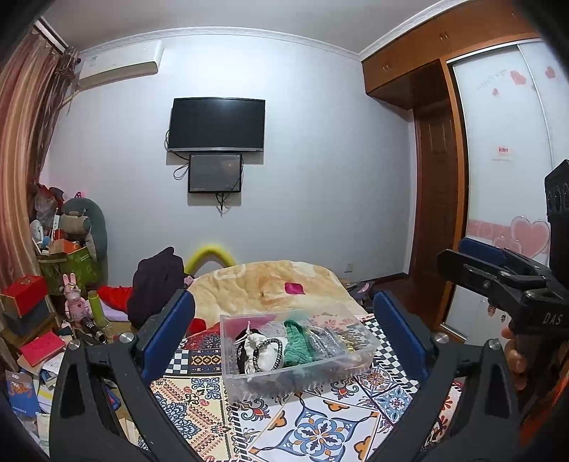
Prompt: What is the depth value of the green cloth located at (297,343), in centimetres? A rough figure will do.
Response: 32 cm

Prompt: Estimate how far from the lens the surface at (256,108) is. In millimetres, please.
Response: 1487 mm

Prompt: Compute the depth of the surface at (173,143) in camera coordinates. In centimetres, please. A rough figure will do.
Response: 135 cm

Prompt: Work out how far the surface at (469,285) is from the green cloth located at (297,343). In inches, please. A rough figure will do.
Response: 11 in

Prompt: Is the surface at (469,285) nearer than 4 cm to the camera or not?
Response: no

